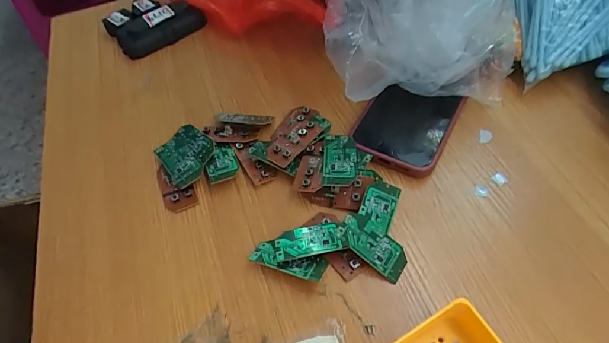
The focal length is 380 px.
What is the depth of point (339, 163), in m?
0.334
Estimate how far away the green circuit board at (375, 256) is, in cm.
29.5
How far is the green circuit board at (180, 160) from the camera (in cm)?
36.2
